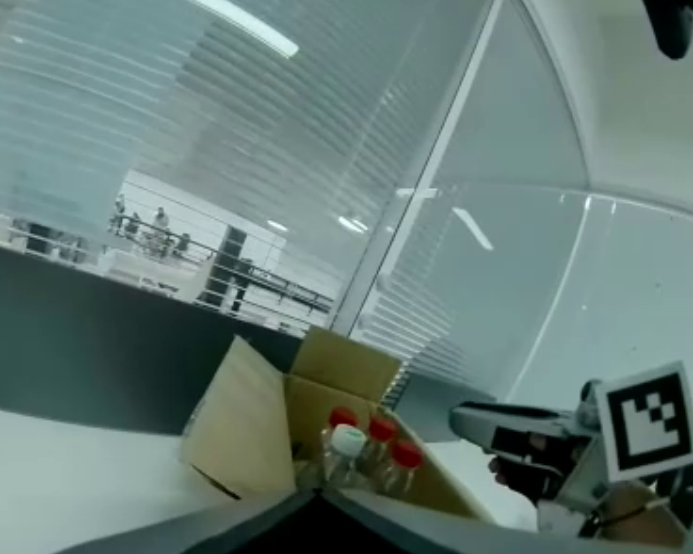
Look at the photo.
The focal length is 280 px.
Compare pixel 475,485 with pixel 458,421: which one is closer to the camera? Pixel 458,421.
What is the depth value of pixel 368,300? 0.619 m.
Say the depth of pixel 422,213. 0.689 m.
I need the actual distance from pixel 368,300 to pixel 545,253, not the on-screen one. 1.080 m.
